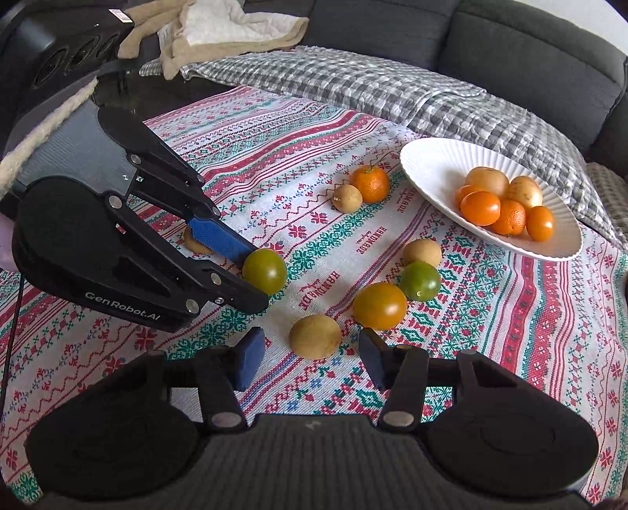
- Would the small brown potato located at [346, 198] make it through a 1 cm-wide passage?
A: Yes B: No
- B
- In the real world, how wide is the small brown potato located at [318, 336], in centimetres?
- 2.9 cm
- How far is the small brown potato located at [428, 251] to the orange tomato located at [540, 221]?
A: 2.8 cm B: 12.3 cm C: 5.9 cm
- B
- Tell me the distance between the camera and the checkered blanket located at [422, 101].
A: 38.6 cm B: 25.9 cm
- A
